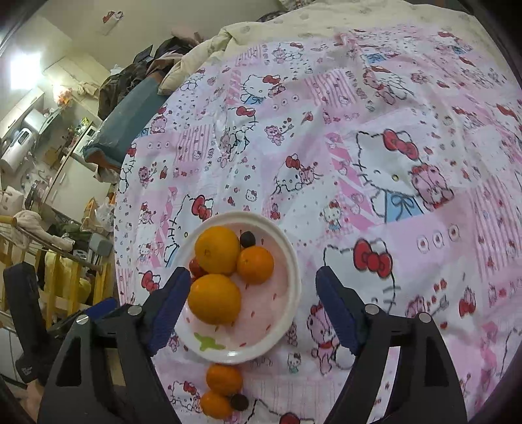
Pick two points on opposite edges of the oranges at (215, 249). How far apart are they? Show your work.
Real size ≈ 5.8 cm
Endpoints: (194, 246), (240, 253)
Apparent size = √((240 − 194)² + (253 − 246)²) = 47 px
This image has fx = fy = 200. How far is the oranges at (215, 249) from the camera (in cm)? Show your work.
Distance from the camera = focal length × real size ÷ apparent size = 200 × 5.8 ÷ 47 = 24.7 cm
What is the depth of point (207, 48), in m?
0.602
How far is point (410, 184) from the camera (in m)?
0.178
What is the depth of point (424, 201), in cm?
16.2
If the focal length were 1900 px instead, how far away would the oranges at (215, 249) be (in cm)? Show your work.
Distance from the camera = focal length × real size ÷ apparent size = 1900 × 5.8 ÷ 47 = 234.5 cm
